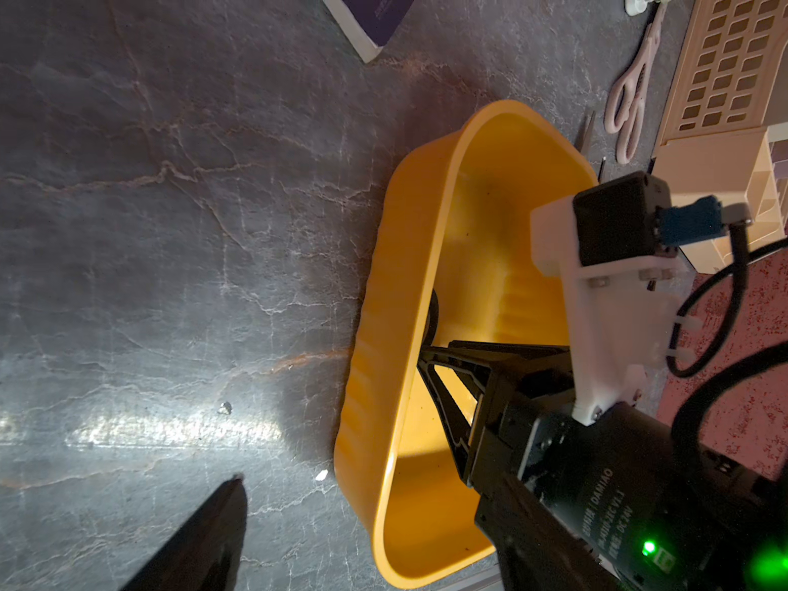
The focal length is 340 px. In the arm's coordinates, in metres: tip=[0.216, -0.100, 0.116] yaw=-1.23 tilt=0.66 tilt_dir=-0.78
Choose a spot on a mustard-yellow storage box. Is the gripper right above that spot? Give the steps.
Mustard-yellow storage box: at (413, 263)
Where the gripper would land: (254, 369)
Gap right in the image: about 0.062 m
Gap up in the image: about 0.052 m
Image right, in the arm's axes = (cos(yaw), sin(yaw)) = (cos(-1.23), sin(-1.23)) = (0.334, -0.942)
Image up, in the arm's axes = (-sin(yaw), cos(yaw)) = (0.942, 0.334)
Move = gap right * image right + gap up * image up = 0.062 * (0.334, -0.942) + 0.052 * (0.942, 0.334) = (0.070, -0.041) m
Target = tip + move = (0.216, -0.100) + (0.070, -0.041) = (0.286, -0.141) m
Distance to move = sqrt(0.070^2 + (-0.041)^2) = 0.081 m
Lined up (within 0.02 m)? 0.081 >= 0.02, so no
